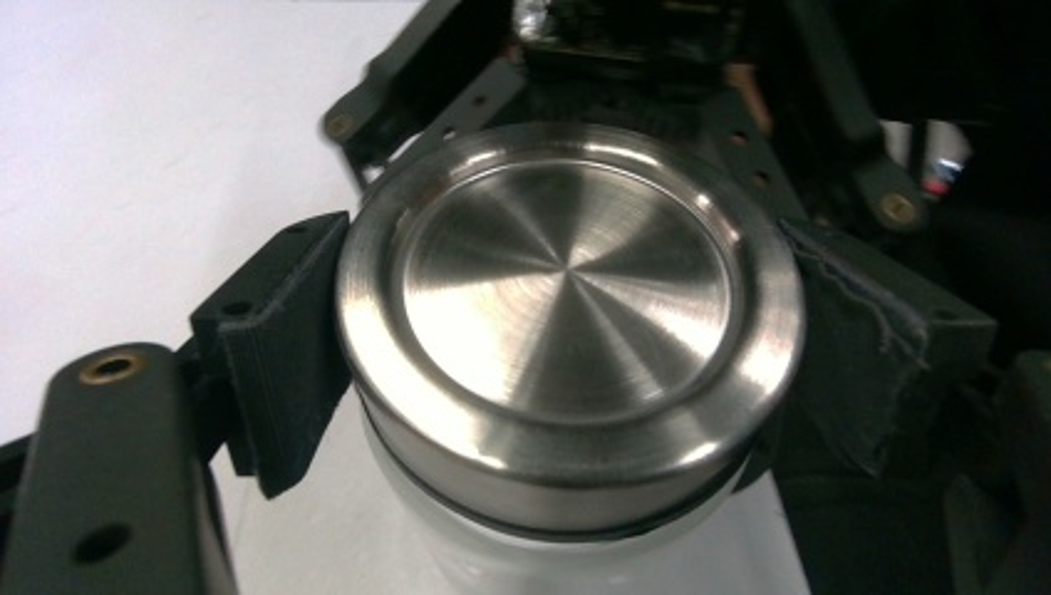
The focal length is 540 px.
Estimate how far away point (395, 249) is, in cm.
8.9
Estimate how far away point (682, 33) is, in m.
0.114
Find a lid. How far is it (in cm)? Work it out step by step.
Location: (571, 306)
Edge pixels: (343, 330), (799, 330)
Size in the image = 799 - 343 = 456 px
Actual size ≈ 6.8 cm
Distance from the camera = focal length * actual size / size in the image = 540 * 6.8 / 456 = 8.1 cm
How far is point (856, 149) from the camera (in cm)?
10.9
